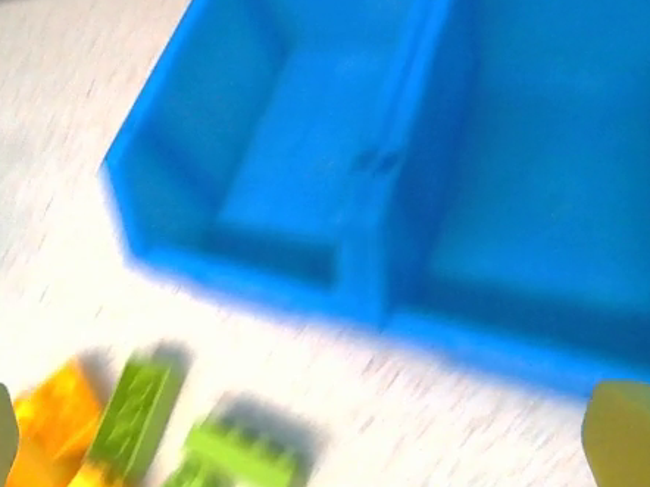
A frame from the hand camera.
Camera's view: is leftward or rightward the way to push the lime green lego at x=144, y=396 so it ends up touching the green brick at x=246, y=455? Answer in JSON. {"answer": "rightward"}
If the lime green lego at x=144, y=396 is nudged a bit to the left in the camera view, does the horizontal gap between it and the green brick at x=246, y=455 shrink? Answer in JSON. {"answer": "no"}
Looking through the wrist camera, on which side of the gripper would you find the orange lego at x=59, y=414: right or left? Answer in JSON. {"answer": "left"}
